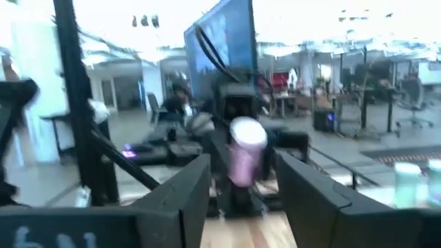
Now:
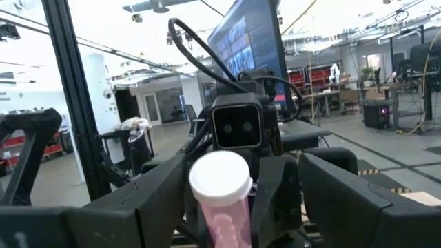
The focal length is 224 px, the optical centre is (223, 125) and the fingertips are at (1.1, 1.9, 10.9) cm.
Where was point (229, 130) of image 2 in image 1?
[233, 112]
